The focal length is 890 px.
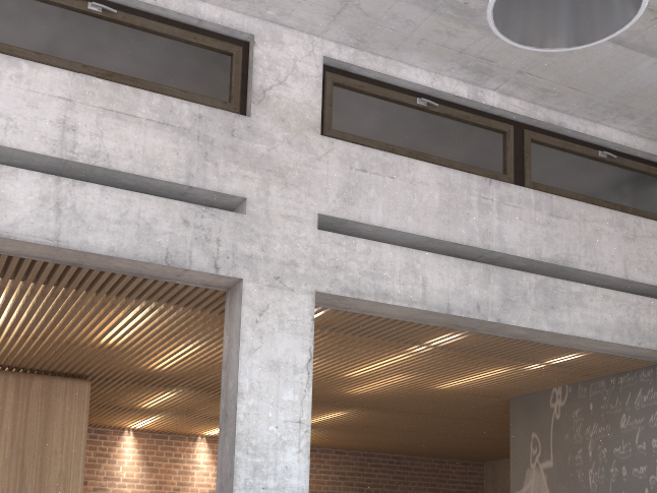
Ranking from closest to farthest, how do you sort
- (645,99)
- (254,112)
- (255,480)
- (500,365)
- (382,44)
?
(255,480), (254,112), (382,44), (645,99), (500,365)

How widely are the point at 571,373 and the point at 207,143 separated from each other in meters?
4.29

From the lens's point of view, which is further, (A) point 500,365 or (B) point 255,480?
(A) point 500,365

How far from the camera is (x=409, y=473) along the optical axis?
49.2 ft

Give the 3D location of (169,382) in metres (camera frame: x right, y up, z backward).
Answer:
(-1.70, -1.44, -9.40)

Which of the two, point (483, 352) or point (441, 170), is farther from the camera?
point (483, 352)

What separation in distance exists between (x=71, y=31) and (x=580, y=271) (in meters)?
4.20

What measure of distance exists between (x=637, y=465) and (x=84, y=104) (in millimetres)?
5559

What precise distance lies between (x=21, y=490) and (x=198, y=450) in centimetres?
512

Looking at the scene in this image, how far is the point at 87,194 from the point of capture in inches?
221

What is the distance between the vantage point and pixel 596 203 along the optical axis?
7.65 metres

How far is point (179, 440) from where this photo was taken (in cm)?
1336

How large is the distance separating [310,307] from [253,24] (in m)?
2.00

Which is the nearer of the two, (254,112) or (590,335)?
(254,112)

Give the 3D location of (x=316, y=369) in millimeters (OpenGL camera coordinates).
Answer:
(-114, -1189, -8621)

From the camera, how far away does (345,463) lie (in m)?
14.5

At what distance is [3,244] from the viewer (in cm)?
541

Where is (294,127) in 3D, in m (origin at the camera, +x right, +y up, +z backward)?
(-0.24, 0.80, -6.42)

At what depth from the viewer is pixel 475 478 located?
1555 cm

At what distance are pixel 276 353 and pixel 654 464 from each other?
392cm

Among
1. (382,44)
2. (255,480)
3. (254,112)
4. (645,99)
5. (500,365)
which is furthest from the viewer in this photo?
(500,365)

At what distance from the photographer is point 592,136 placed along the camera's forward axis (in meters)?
7.74

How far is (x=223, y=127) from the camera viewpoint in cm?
617
